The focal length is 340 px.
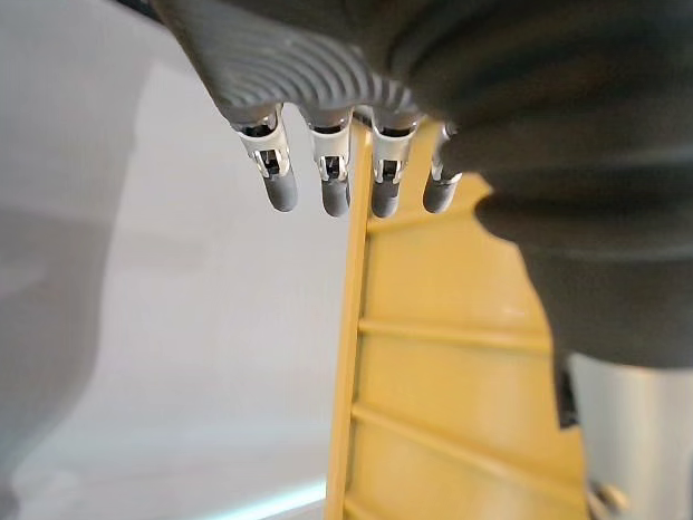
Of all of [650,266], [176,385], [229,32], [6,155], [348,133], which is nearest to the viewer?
[650,266]

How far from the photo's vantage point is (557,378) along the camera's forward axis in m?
0.062

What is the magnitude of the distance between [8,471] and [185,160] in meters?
0.595

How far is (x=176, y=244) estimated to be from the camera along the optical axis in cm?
68.8

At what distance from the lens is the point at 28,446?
1.761ft

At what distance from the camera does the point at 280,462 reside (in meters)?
0.816

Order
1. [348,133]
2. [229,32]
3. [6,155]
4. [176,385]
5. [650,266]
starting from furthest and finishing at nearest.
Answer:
[176,385] → [6,155] → [348,133] → [229,32] → [650,266]

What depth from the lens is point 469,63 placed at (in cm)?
5.5

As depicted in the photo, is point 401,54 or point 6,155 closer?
point 401,54

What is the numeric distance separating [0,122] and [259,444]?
0.763 meters

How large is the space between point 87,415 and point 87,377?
0.066 m

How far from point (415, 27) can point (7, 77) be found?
757mm

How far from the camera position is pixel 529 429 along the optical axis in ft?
0.457

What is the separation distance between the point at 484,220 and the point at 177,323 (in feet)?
2.381

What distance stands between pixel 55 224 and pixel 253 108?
0.652 m

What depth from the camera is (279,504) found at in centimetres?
81.0

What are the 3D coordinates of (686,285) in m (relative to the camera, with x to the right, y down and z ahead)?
(0.044, 0.003, 0.042)

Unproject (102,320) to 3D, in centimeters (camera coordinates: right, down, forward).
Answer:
(-42.7, 10.7, 60.6)

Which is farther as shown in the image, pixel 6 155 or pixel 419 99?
pixel 6 155

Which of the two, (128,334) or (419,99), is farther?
(128,334)

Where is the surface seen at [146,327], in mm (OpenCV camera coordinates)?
(-375, 128, 649)

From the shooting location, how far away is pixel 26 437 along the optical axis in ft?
1.760

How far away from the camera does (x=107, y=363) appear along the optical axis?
609 millimetres
